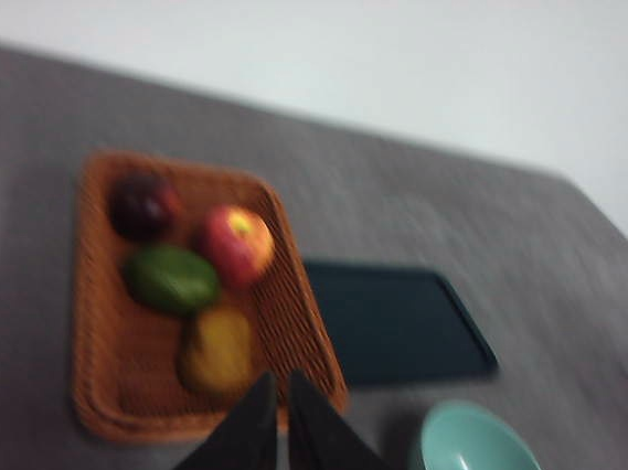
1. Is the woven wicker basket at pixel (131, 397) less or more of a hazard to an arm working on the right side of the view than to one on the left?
Less
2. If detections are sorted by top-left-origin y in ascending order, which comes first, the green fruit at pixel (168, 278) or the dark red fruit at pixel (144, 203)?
The dark red fruit
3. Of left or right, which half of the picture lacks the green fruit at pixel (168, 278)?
Right
